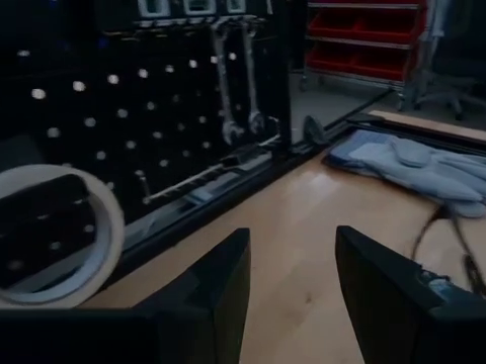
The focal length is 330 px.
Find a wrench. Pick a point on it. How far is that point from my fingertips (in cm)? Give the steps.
Where the fingertips would meet: at (291, 242), depth ≈ 11.0 cm
Wrench: at (233, 130), depth ≈ 41.5 cm
Ahead = object depth − fingertip depth = 41.5 − 11.0 = 30.5 cm
Right of the fingertips ≈ -4.6 cm
Down from the fingertips ≈ -8.8 cm
Distance = √(ahead² + right² + down²) = √(30.5² + (-4.6)² + (-8.8)²) = 32.1 cm
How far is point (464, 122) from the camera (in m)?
2.81
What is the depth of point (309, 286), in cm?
32.2
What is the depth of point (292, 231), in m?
0.40
